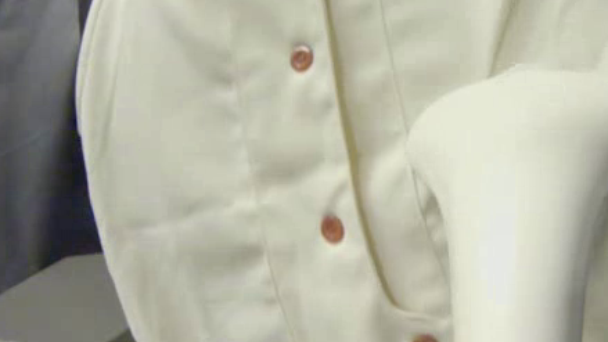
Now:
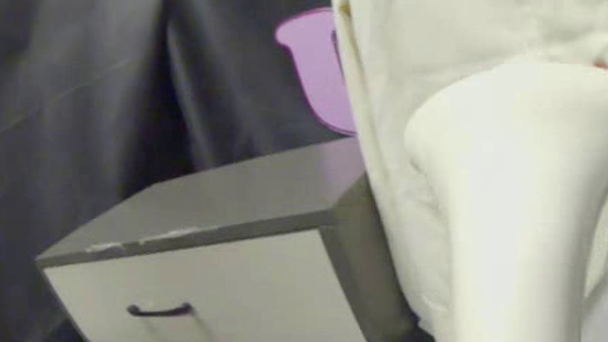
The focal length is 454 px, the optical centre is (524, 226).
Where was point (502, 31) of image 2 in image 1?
[207, 168]
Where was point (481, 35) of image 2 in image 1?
[188, 175]
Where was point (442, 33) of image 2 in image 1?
[155, 173]
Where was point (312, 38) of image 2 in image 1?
hidden
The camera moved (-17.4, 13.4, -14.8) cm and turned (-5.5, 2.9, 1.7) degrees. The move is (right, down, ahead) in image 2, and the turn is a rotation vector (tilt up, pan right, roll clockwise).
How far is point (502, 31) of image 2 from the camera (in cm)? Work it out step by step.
In image 1: (207, 168)
Lens distortion: too large to triangulate
Depth by eye ~ 34.5 cm
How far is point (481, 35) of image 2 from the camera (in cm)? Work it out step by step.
In image 1: (188, 175)
Lens distortion: too large to triangulate
Depth by eye ~ 34.6 cm
